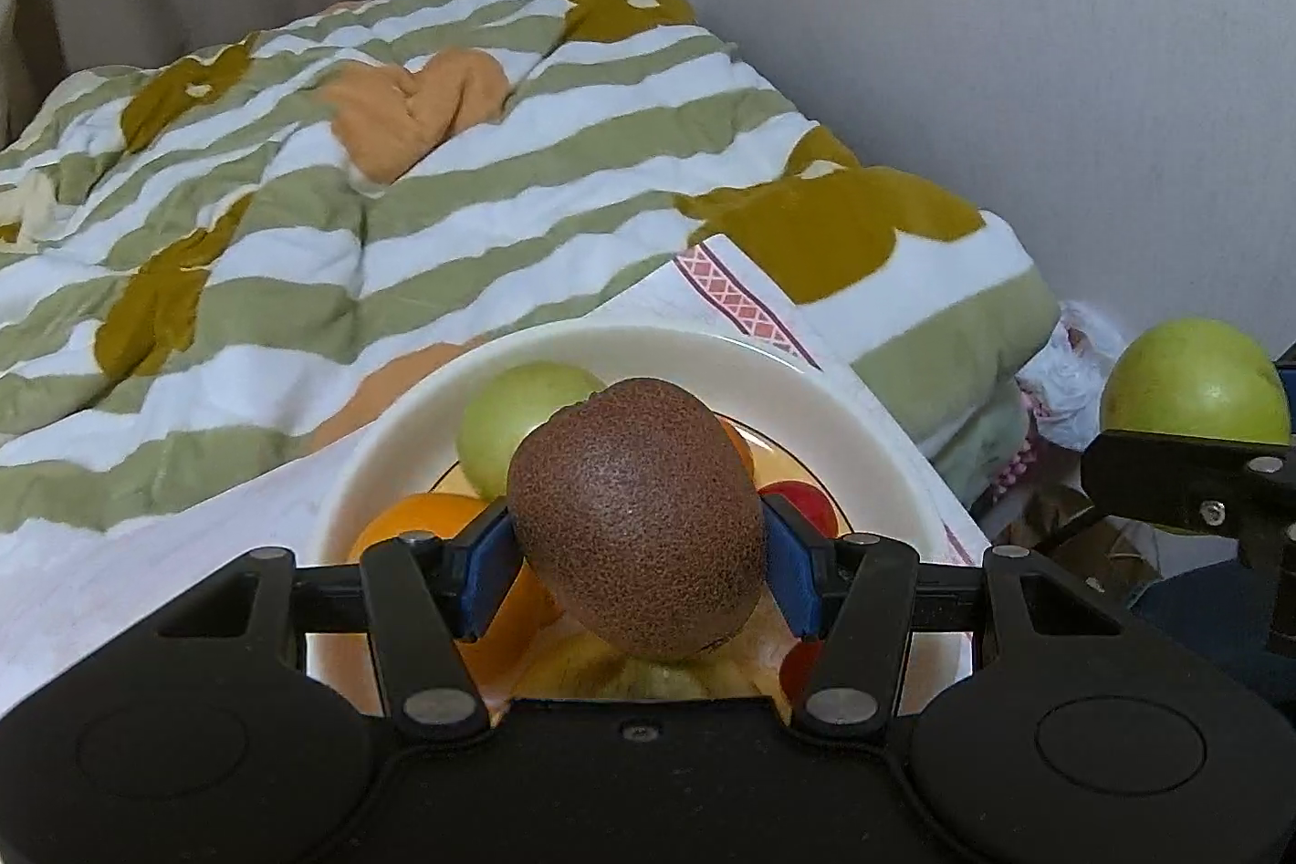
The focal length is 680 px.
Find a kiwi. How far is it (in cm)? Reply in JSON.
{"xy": [632, 500], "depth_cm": 12.7}
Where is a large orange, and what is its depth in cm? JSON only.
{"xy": [491, 661], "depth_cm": 16.7}
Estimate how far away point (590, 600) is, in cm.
12.8
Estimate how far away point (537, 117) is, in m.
0.70
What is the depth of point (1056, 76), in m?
0.55
